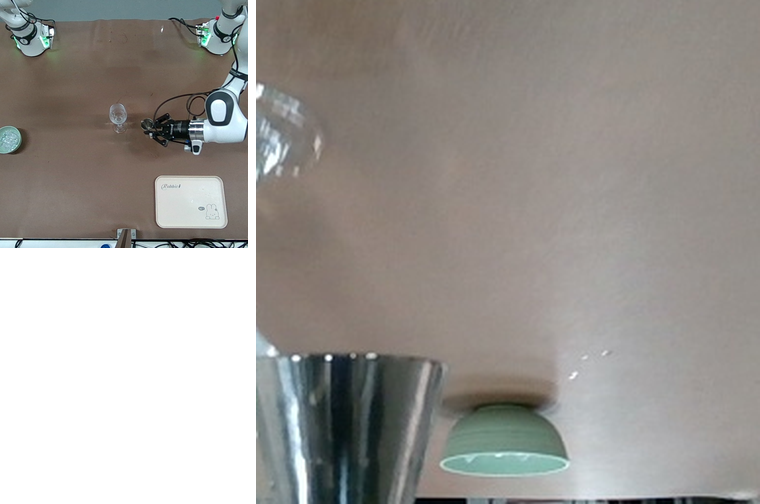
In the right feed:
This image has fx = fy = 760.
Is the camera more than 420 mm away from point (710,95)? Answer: no
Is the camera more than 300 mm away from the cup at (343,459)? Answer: no
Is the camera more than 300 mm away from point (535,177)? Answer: yes
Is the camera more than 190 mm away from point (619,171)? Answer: yes
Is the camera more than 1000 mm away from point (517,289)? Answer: no
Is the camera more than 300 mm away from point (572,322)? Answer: yes
